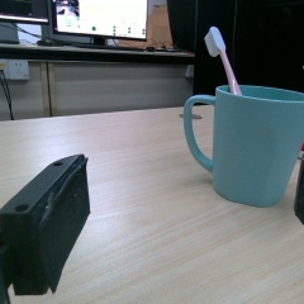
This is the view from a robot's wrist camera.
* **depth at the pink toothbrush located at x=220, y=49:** 28.2 centimeters
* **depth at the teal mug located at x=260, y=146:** 22.6 centimeters
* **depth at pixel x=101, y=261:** 18.2 centimeters
